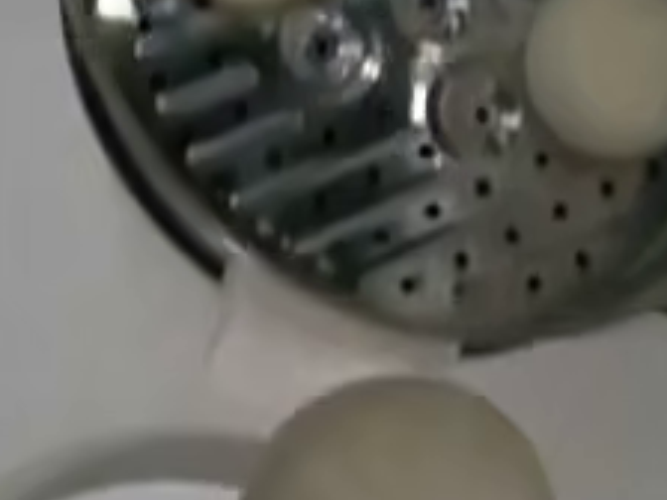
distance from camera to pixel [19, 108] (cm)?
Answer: Around 52.7 cm.
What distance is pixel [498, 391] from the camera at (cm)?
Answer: Somewhere near 54.8 cm.
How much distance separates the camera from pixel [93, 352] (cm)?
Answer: About 51.2 cm.
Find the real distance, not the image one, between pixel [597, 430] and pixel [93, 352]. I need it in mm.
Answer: My estimate is 286 mm.
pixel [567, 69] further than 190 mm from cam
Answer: Yes
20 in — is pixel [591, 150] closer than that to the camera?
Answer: Yes
